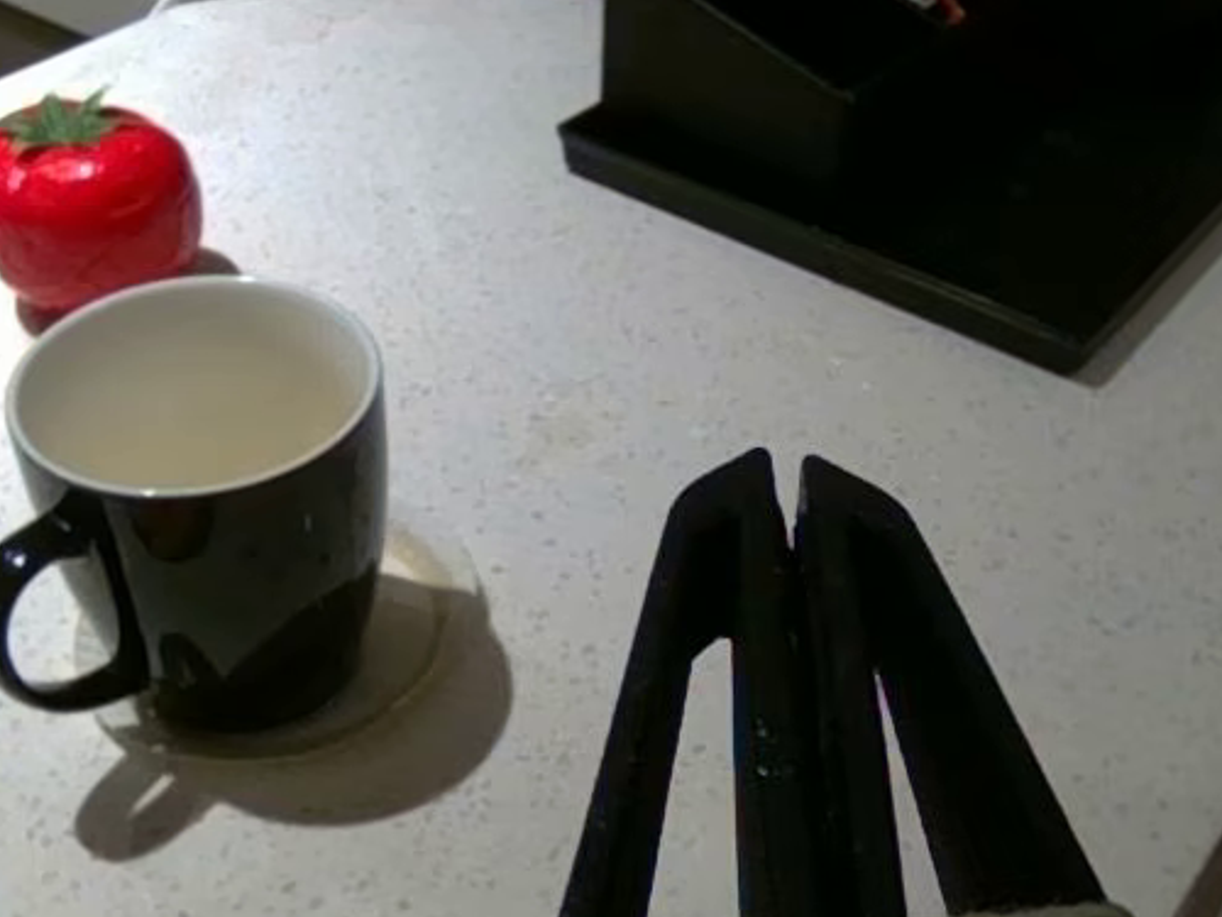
- If this photo were rotated 180 degrees, which would then sit nearer the top edge, the red tomato @ [89, 194] or the cup @ [196, 397]?
= the cup
- If the red tomato @ [89, 194] were pushed to the left in the image, would it end up nearer the photo's centre?
= no
